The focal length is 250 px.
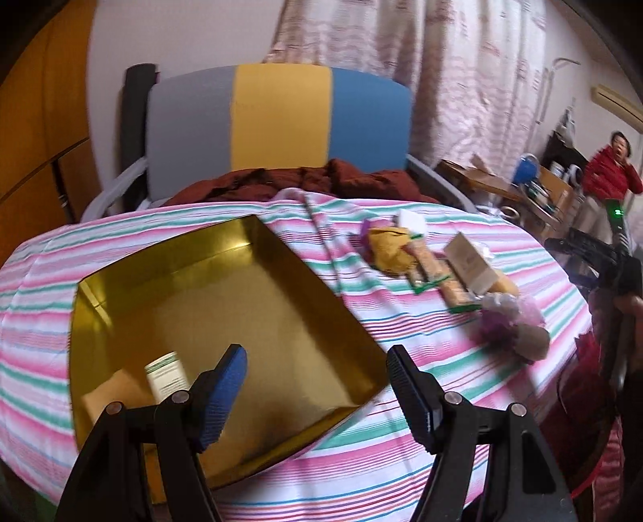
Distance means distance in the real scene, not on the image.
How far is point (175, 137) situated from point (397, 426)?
1.087 meters

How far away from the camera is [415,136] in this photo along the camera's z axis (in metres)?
0.965

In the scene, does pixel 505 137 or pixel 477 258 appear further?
pixel 505 137

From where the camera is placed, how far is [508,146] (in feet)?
3.476

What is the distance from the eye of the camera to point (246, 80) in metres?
0.686

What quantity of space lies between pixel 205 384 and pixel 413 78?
1304 millimetres

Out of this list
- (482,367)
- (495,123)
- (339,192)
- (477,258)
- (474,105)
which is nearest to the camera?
(482,367)

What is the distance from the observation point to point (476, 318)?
0.310m

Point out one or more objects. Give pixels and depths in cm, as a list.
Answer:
- table [429, 341]: 27.0 cm
- gold tray [305, 276]: 26.9 cm

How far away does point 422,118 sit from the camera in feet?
2.907

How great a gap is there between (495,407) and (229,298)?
1.140 feet

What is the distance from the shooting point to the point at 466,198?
73.0 centimetres

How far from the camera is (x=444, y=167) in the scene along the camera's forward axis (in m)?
0.947

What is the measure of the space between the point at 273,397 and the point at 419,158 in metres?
1.198

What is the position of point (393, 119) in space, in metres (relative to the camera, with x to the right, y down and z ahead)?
(0.337, -0.695, 0.867)

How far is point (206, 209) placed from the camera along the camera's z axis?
43.4cm

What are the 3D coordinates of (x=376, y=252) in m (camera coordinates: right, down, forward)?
(0.086, -0.039, 0.342)

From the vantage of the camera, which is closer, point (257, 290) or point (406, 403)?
point (406, 403)
